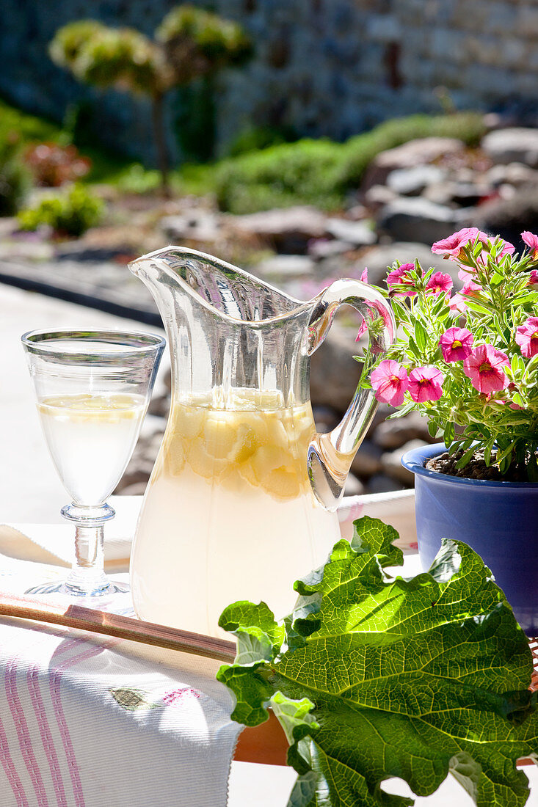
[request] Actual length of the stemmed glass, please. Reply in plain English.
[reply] About 175 millimetres.
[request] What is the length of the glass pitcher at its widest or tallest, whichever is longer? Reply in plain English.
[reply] Approximately 225 millimetres.
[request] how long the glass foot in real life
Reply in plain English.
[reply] My estimate is 71 millimetres.
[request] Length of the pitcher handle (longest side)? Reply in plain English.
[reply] It's 148 millimetres long.
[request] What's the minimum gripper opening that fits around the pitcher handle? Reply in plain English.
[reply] It's about 47 millimetres across.
